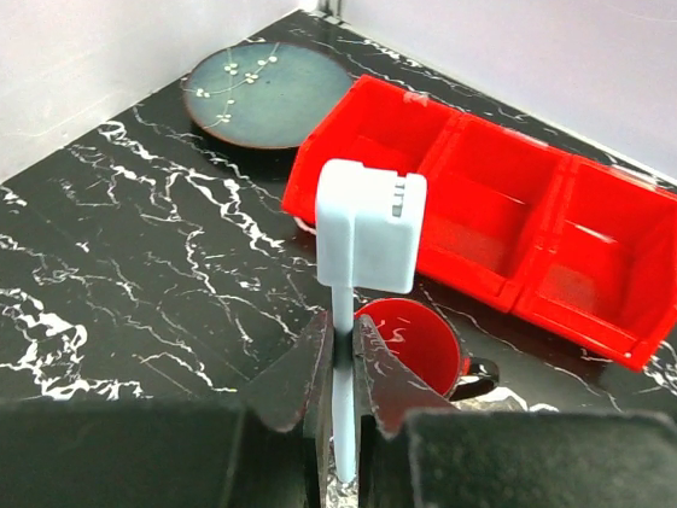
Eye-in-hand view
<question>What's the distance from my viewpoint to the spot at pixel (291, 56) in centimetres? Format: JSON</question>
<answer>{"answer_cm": 64.5}</answer>
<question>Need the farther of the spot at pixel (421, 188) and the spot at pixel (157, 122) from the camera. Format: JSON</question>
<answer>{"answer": "spot at pixel (157, 122)"}</answer>
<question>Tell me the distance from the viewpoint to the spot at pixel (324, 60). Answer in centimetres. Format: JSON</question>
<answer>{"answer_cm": 63.6}</answer>
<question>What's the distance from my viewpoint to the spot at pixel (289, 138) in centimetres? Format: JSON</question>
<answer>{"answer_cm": 55.9}</answer>
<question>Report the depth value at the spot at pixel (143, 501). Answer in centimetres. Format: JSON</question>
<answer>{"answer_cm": 3.0}</answer>
